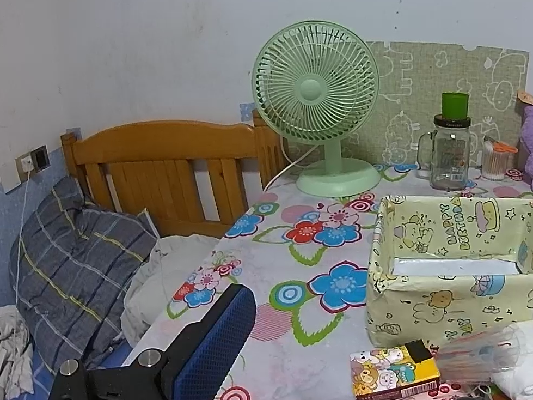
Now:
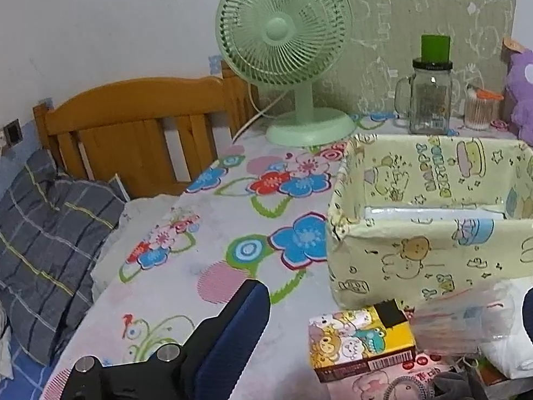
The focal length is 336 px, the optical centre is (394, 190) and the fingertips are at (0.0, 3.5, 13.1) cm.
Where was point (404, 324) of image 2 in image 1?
[430, 359]
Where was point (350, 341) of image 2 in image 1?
[386, 374]
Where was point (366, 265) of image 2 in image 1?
[400, 311]
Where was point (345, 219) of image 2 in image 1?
[384, 276]
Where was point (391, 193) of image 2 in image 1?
[417, 246]
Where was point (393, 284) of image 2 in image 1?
[422, 327]
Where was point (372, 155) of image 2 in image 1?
[401, 213]
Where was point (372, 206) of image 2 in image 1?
[400, 257]
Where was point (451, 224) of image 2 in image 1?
[470, 280]
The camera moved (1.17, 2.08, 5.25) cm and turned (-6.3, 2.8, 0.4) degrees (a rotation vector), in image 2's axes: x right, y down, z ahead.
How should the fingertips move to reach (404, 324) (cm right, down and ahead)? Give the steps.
In image 1: (430, 359)
Lens distortion: too large to triangulate
Estimated depth ≈ 22.5 cm
Right of the camera ≈ 0.7 cm
Down from the camera ≈ 9.5 cm
Offset = (right, down, depth) − fingertips = (0.7, 9.5, 22.5) − (0.0, 3.5, 13.1) = (0.7, 6.0, 9.4) cm
Would the fingertips close on that exact spot? no
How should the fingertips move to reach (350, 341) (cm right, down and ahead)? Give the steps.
In image 1: (386, 374)
Lens distortion: too large to triangulate
Estimated depth ≈ 21.5 cm
Right of the camera ≈ -3.0 cm
Down from the camera ≈ 10.5 cm
Offset = (right, down, depth) − fingertips = (-3.0, 10.5, 21.5) − (0.0, 3.5, 13.1) = (-3.0, 7.0, 8.4) cm
Would the fingertips close on that exact spot? no
